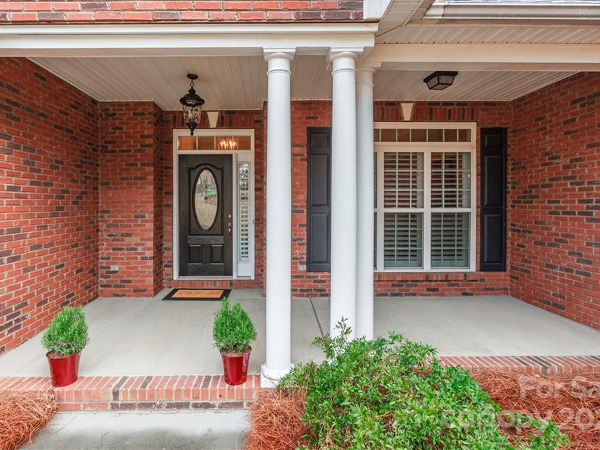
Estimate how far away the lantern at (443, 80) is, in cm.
362.0
